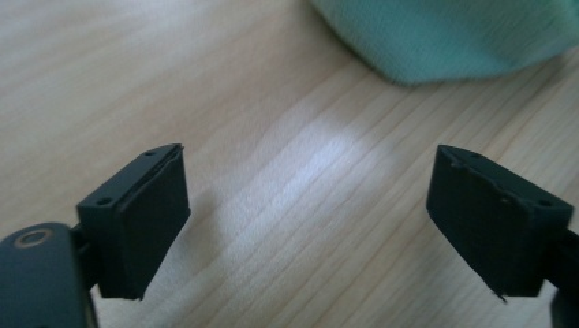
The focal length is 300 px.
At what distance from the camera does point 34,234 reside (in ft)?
0.21

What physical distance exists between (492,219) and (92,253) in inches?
3.64

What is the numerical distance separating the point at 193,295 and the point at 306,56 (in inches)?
4.45

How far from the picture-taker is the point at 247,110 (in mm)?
130

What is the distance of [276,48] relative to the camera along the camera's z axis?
0.14 m

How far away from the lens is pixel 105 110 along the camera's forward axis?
0.13 m

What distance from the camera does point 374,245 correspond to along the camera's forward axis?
4.29 inches

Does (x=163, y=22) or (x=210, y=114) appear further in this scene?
(x=163, y=22)

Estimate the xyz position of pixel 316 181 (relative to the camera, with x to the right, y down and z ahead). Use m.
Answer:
(0.010, 0.007, 0.118)

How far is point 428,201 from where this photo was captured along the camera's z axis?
0.11m

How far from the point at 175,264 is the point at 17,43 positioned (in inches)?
5.37

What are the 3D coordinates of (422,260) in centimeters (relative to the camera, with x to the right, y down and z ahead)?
(4.8, 3.5, 10.7)

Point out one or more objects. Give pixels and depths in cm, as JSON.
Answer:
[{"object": "cloth", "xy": [439, 41], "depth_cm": 13.3}]

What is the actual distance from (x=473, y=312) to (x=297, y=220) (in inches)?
2.68

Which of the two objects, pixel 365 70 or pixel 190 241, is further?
pixel 365 70

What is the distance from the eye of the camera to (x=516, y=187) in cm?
6.8

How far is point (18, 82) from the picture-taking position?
0.13m

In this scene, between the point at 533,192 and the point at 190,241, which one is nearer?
the point at 533,192
